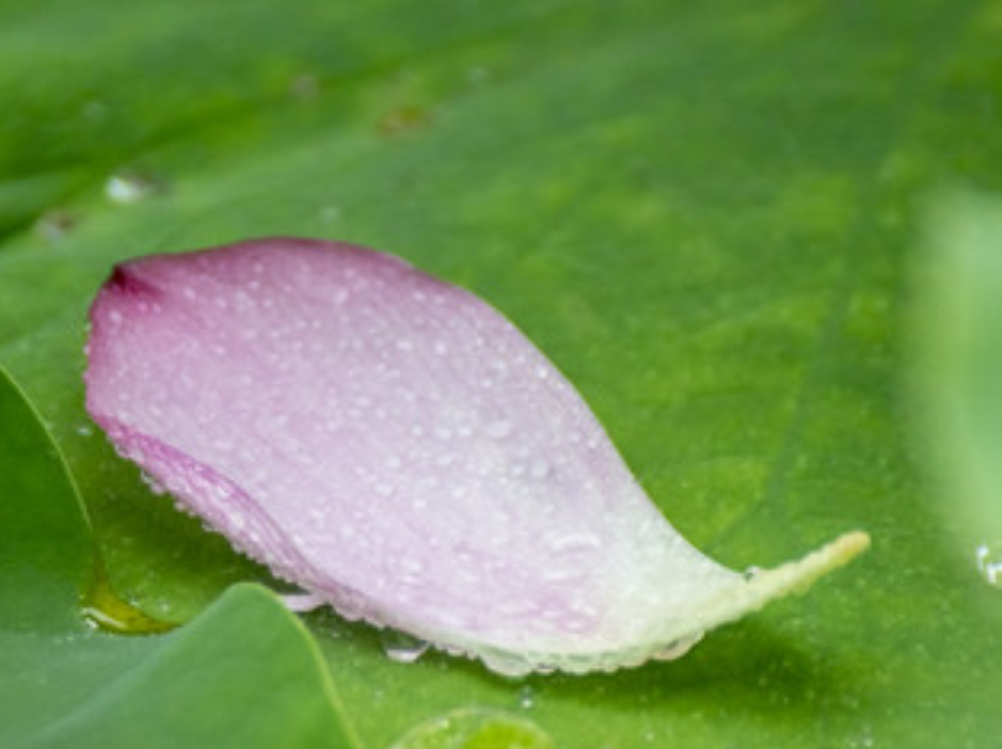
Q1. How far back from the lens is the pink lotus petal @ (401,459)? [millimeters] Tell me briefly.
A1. Measured from the camera, the pink lotus petal @ (401,459) is 297 mm away.

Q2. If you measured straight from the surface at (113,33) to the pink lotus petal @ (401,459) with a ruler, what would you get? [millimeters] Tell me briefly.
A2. The distance separating the surface at (113,33) and the pink lotus petal @ (401,459) is roughly 113 mm.

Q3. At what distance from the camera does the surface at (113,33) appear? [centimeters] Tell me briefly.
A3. The distance from the camera to the surface at (113,33) is 38.3 cm.

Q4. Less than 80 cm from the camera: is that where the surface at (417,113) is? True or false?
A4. True.

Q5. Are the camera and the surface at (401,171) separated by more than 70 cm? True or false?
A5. False.

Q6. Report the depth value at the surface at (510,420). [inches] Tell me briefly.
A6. From the viewpoint of this photo, the surface at (510,420) is 11.8 in away.

